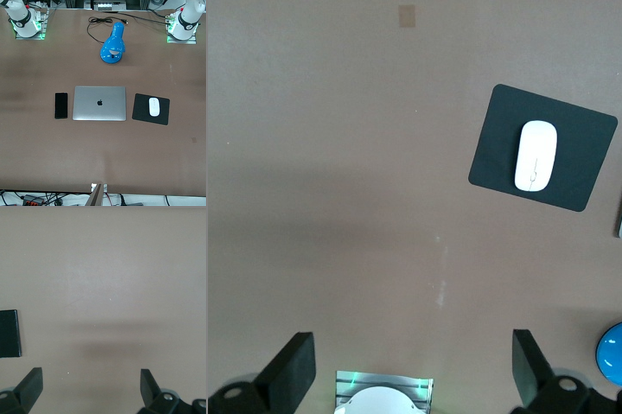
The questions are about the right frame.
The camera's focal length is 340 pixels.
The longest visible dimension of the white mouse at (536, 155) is 11.0cm.
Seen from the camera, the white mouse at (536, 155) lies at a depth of 52.5cm.
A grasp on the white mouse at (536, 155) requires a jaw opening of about 5.9cm.
